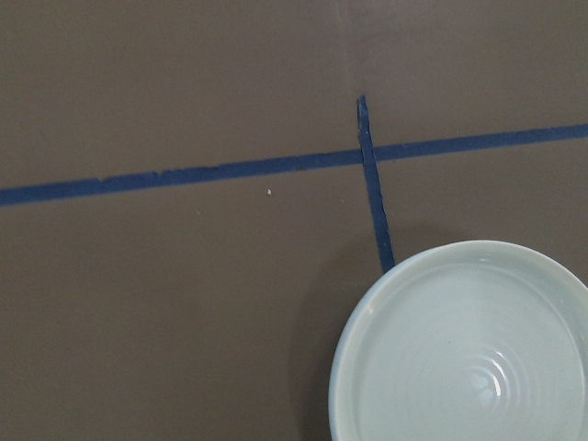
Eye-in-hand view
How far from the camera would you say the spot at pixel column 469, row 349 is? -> 28.5 cm
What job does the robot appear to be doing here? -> Possibly handling or placing a dish
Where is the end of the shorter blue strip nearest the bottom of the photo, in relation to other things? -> It meets the edge of the pale round dish.
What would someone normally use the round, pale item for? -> Holding or serving food
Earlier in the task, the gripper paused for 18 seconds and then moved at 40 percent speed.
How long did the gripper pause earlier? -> 18 seconds
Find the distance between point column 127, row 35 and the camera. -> 30.9 cm
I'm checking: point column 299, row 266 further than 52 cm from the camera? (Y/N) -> N
